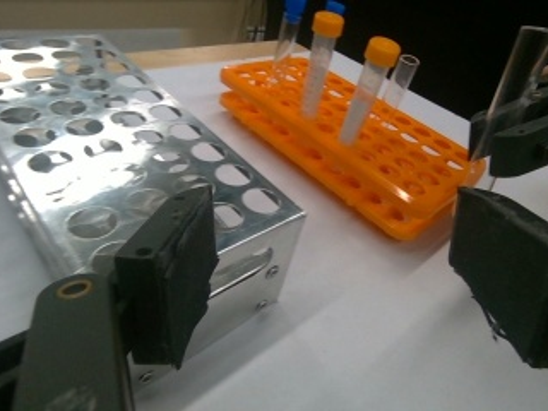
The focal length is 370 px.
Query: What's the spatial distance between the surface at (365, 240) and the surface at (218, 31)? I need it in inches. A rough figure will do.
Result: 68 inches.
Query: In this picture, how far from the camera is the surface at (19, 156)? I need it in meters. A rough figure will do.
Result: 0.18 meters.
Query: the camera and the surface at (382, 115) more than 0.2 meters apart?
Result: Yes.
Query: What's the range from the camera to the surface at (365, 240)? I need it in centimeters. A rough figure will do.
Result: 29 centimeters.
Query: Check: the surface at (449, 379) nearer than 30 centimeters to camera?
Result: Yes.
